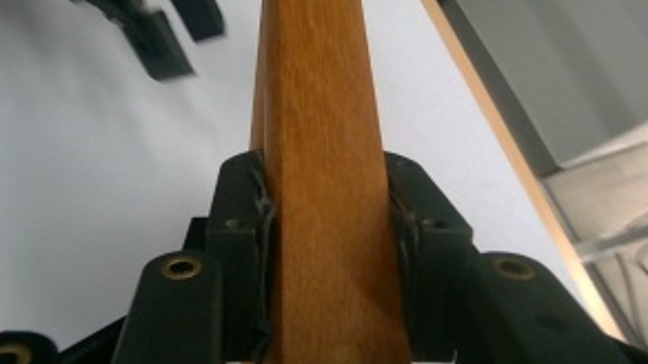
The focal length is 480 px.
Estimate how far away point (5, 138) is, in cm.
24.7
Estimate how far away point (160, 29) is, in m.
0.23
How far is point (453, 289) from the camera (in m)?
0.07
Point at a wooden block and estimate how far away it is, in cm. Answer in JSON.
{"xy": [311, 65], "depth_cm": 10.2}
